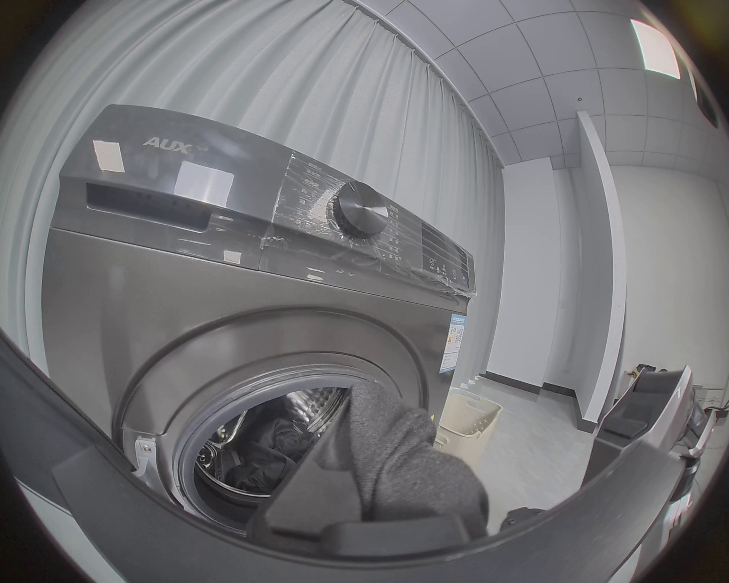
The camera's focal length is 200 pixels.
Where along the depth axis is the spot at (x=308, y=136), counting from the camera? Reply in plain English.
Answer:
Somewhere near 640 mm.
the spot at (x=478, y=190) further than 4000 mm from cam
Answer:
no
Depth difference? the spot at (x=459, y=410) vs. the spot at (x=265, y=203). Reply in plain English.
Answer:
669 mm.
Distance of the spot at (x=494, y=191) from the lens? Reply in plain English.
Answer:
1874 mm from the camera.
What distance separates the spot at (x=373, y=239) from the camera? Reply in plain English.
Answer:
It's 205 mm away.
